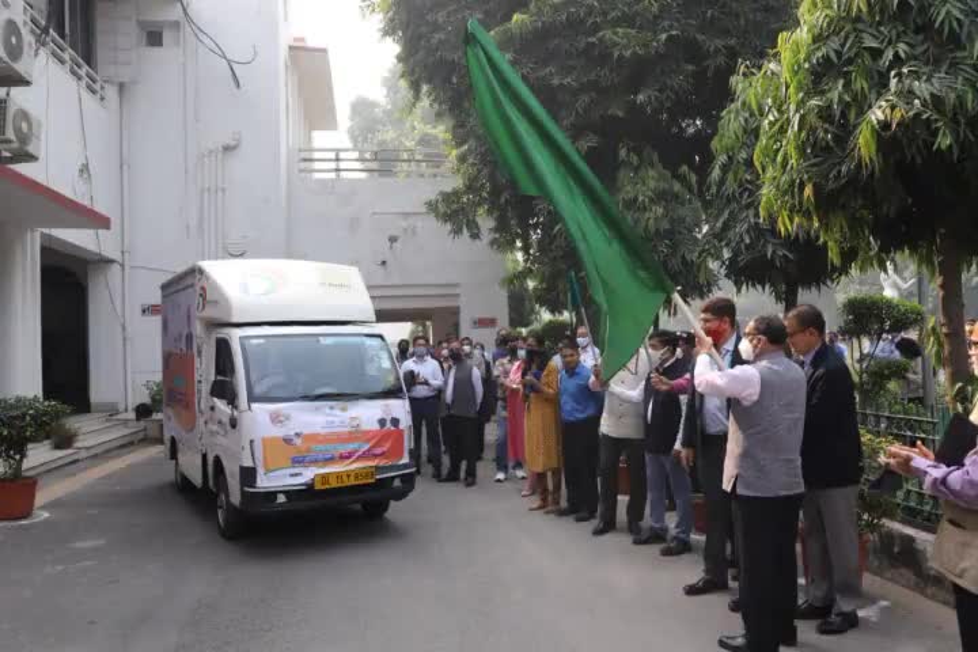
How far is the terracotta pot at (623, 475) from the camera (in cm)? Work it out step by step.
Edges: (624, 458), (624, 495)
Real size ≈ 39.6 cm
Size in pixels = 495 − 458 = 37 px
Focal length ≈ 810 px
Depth = focal length × real size ÷ size in pixels = 810 × 39.6 ÷ 37 = 866.9 cm
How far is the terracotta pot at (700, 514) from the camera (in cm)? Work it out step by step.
Edges: (699, 494), (700, 534)
Real size ≈ 34.7 cm
Size in pixels = √((700 − 699)² + (534 − 494)²) = 40 px
Depth = focal length × real size ÷ size in pixels = 810 × 34.7 ÷ 40 = 702.7 cm
